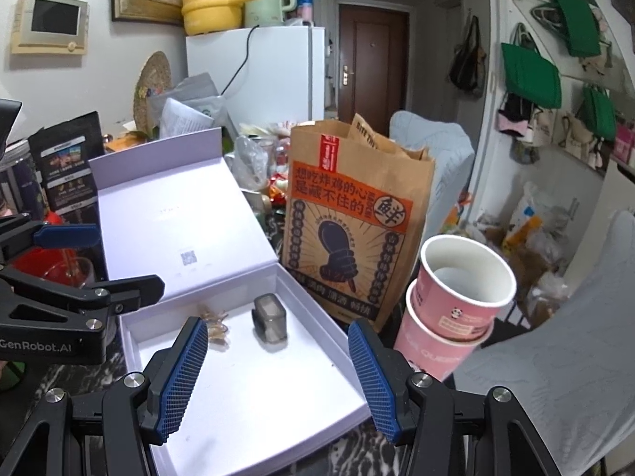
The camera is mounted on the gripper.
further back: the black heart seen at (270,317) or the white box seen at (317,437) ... The black heart.
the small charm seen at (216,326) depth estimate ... 0.333 meters.
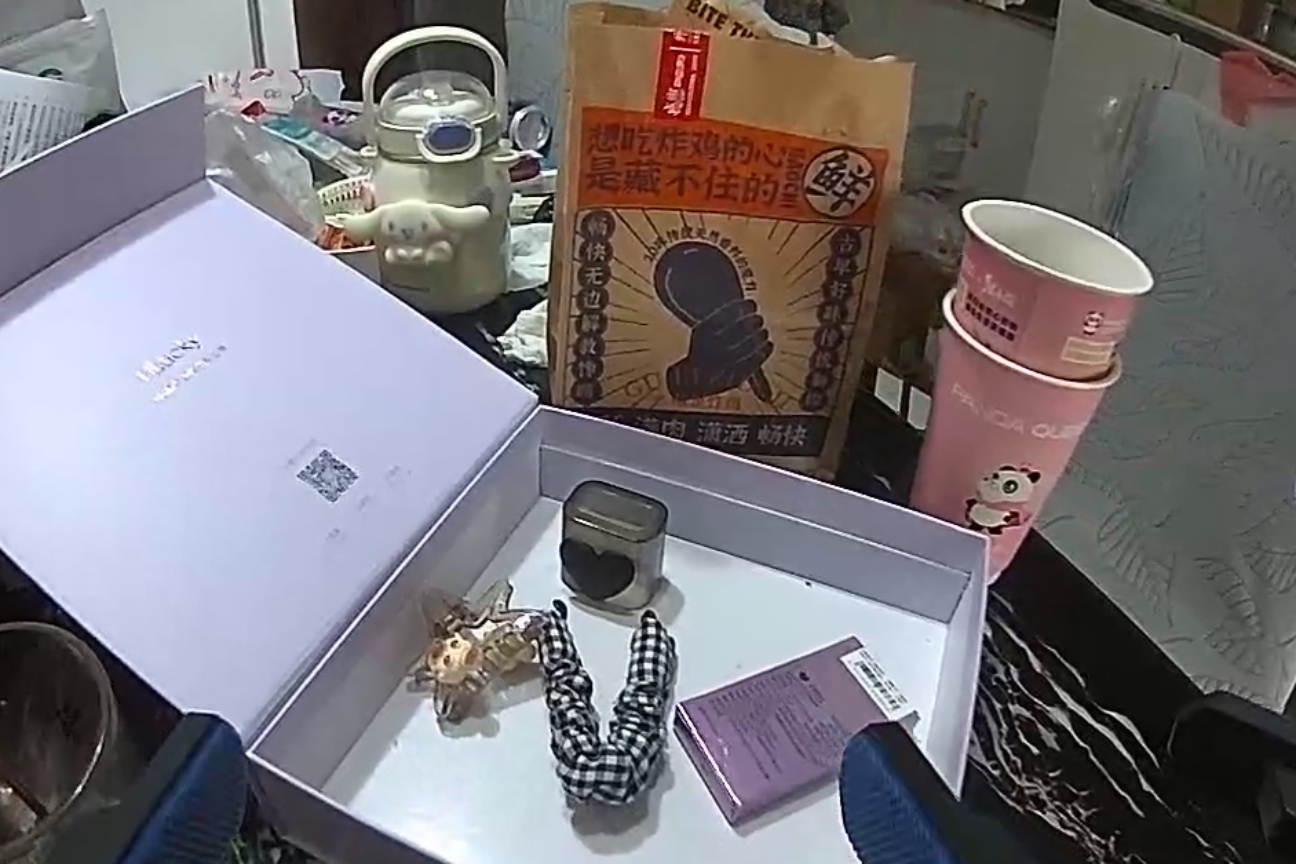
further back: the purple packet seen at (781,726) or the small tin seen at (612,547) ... The small tin.
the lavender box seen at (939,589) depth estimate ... 0.353 meters.
